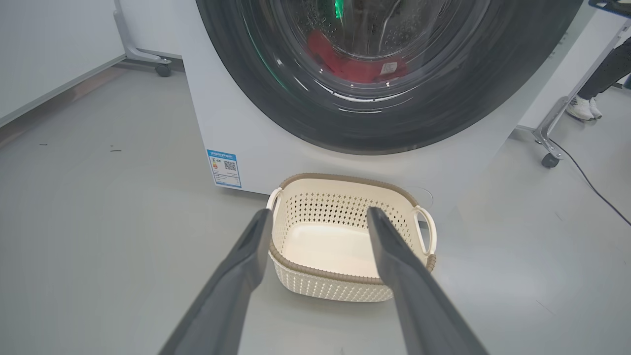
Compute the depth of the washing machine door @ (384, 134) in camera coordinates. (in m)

around 0.351 meters

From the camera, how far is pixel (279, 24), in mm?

around 295 millimeters

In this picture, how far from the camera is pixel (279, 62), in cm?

around 31.0 centimeters

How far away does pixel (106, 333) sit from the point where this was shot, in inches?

around 12.4 inches

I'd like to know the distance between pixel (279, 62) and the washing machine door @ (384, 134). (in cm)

around 17.6 centimeters

